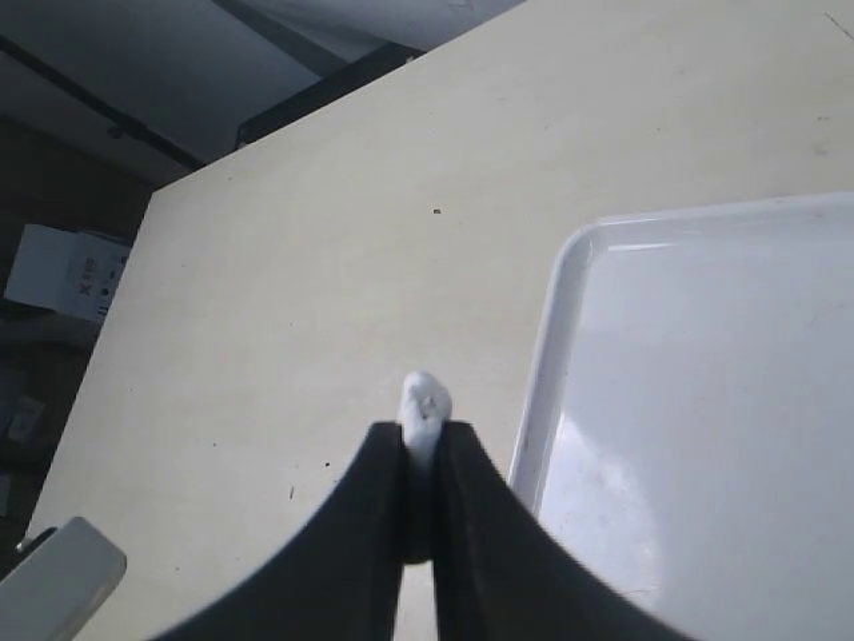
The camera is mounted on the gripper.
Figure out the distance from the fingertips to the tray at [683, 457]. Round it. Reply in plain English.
23 cm in a straight line.
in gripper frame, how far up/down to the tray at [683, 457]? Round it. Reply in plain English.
The gripper should go 11 cm down.
